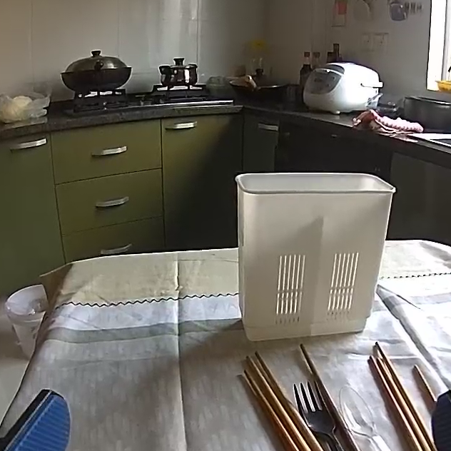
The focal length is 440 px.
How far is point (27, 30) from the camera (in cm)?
170.3
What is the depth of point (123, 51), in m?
2.008
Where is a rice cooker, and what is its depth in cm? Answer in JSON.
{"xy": [334, 87], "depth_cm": 160.0}
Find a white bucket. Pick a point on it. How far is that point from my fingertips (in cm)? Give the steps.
Where the fingertips would meet: pixel (248, 388), depth ~ 13.1 cm
White bucket: pixel (310, 232), depth ~ 39.2 cm
Forward = object depth - fingertip depth = 39.2 - 13.1 = 26.1 cm
Right of the fingertips ~ 5.5 cm
Down from the fingertips ~ -7.1 cm
Total distance = sqrt(forward**2 + right**2 + down**2) = sqrt(26.1**2 + 5.5**2 + (-7.1)**2) = 27.6 cm
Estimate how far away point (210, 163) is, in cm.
194.2
